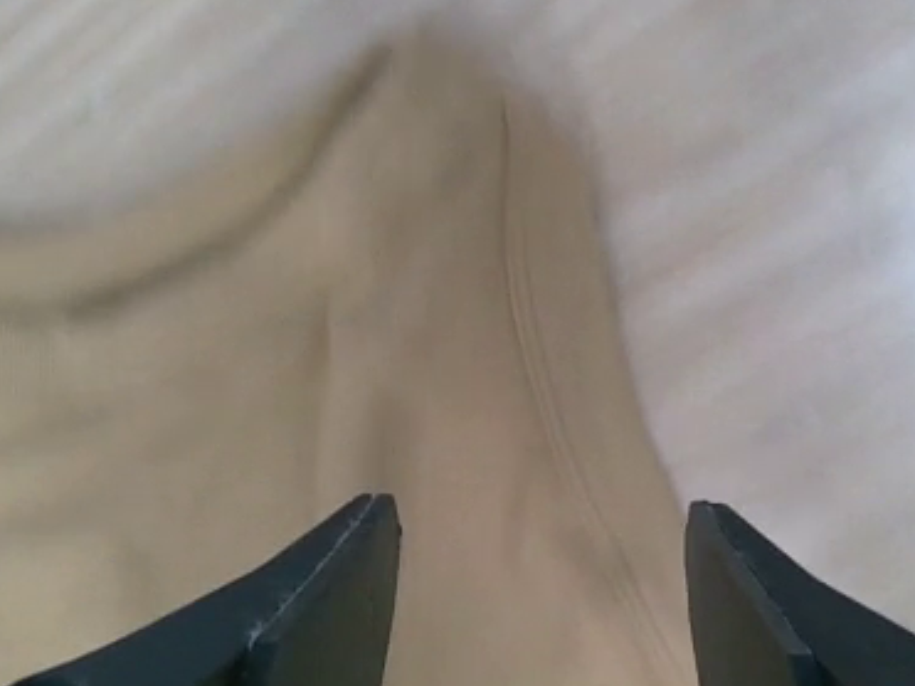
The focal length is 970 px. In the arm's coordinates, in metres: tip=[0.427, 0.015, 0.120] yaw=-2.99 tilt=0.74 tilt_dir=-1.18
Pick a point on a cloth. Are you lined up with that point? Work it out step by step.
Cloth: pixel (38, 440)
Where the gripper would land if it went straight down: (625, 414)
Offset right in the image ≈ -0.170 m
Offset up in the image ≈ -0.013 m
Image right, in the arm's axes = (cos(yaw), sin(yaw)) = (cos(-2.99), sin(-2.99)) = (-0.989, -0.151)
Image up, in the arm's axes = (-sin(yaw), cos(yaw)) = (0.151, -0.989)
Move = offset right × image right + offset up × image up = -0.170 × (-0.989, -0.151) + (-0.013) × (0.151, -0.989) = (0.166, 0.039) m
New position = tip + move = (0.427, 0.015) + (0.166, 0.039) = (0.593, 0.054) m
Length of the move = √(0.166² + 0.039²) = 0.171 m
Lined up (within 0.02 m)? 0.171 ≥ 0.02, so no
